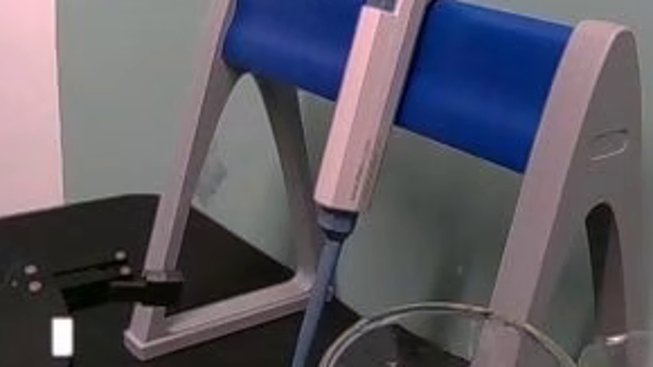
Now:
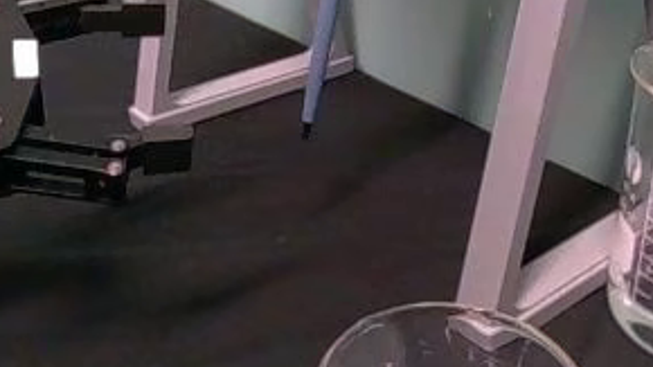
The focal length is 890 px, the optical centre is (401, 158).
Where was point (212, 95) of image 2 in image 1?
[203, 322]
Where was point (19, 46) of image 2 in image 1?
[57, 324]
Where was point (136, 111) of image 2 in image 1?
[131, 336]
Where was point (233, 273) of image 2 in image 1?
out of view
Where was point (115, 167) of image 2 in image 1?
out of view
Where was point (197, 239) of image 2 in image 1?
out of view
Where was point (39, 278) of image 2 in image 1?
out of view
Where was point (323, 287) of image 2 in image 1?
out of view
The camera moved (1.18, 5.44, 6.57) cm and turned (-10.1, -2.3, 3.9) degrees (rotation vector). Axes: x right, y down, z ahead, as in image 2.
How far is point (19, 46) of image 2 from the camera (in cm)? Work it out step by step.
In image 1: (57, 324)
Lens distortion: small
With the camera's turn undone = (57, 324) rotated by (10.1, 2.3, -3.9) degrees = (110, 185)
Disparity in y = 185 - 46 = 139 px
Pixels from centre = 185 - 158 = 27 px
Depth = (focal length · move down - pixels from centre · move ahead) / disparity = (890 · 5.44 - 27 · 6.57) / 139 = (4841.6 - 177.39) / 139 = 4664.21 / 139 = 33.6 cm
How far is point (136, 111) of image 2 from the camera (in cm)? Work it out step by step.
In image 1: (131, 336)
Lens distortion: small
With the camera's turn undone = (131, 336) rotated by (10.1, 2.3, -3.9) degrees = (182, 192)
Disparity in y = 192 - 111 = 81 px
Pixels from centre = 192 - 158 = 34 px
Depth = (focal length · move down - pixels from centre · move ahead) / disparity = (890 · 5.44 - 34 · 6.57) / 81 = (4841.6 - 223.38) / 81 = 4618.22 / 81 = 57.0 cm
